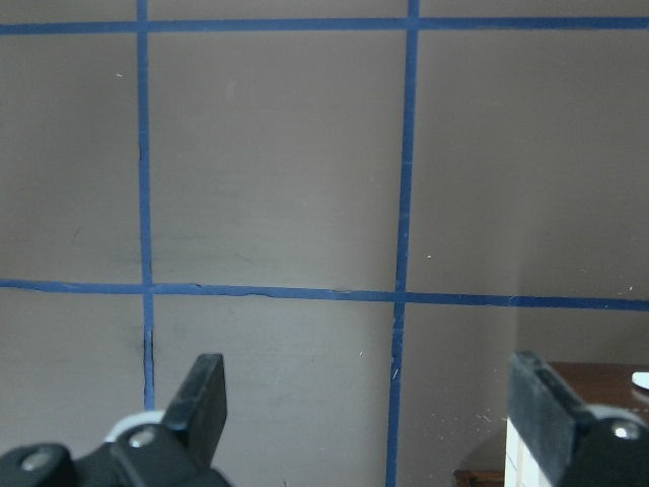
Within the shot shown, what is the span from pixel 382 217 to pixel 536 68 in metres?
0.18

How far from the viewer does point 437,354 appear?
43.7 centimetres

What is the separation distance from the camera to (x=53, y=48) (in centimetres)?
43.0

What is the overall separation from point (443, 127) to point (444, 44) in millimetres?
69

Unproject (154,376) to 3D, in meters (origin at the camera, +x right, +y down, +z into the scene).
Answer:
(-0.174, 0.131, 0.463)

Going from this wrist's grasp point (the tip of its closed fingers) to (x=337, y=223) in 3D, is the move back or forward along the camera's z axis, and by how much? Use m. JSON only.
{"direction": "forward", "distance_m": 0.270}

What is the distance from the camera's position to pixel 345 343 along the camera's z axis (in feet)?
1.45

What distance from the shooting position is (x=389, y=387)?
44.5 cm

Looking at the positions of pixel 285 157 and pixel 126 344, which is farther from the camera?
pixel 126 344

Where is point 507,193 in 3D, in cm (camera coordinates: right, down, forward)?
(15.3, -4.3, 41.4)

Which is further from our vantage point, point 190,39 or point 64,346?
point 64,346

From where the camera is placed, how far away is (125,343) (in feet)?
1.51

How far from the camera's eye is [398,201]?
16.64 inches

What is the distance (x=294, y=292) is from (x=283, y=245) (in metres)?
0.05

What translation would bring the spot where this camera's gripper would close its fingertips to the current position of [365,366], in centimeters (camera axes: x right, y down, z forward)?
(2.0, 7.8, 28.5)

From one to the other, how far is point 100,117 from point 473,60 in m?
0.34

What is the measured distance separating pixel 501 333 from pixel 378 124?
0.22 m

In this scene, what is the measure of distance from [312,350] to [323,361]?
1.5cm

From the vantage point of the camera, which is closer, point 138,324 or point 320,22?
point 320,22

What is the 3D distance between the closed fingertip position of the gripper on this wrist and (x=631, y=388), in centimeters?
23.1

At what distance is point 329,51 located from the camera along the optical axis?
41.1 cm

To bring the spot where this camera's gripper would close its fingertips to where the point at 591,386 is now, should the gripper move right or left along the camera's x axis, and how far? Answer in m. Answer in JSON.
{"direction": "right", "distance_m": 0.158}

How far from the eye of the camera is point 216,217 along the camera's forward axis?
17.24 inches

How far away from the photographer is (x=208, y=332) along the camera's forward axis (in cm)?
45.3

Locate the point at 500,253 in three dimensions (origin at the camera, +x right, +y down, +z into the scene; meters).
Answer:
(0.149, 0.009, 0.421)
